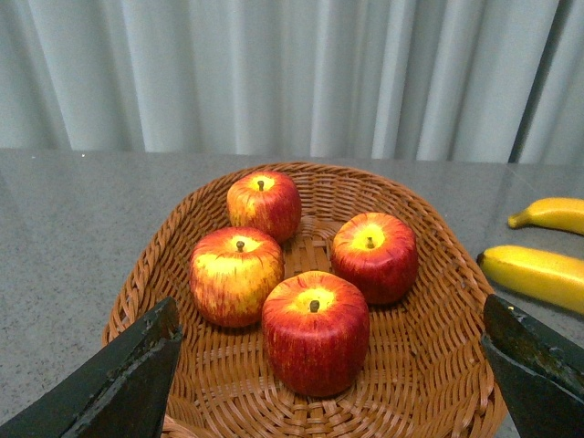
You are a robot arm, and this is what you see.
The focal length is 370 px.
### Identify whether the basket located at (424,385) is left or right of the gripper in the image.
Right

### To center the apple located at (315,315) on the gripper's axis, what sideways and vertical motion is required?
Right: 0.5 centimeters, then down: 7.7 centimeters

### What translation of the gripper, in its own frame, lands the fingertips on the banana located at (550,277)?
Right: 21.5 centimeters, then down: 12.6 centimeters, then forward: 16.8 centimeters

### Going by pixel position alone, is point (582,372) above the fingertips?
No

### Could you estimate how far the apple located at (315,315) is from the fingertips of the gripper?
Around 10.7 centimeters

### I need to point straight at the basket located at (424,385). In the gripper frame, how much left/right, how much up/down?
Right: 7.6 centimeters, then down: 13.4 centimeters

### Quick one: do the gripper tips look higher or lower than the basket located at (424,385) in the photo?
Higher

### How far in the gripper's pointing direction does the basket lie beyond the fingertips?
Around 7.0 centimeters

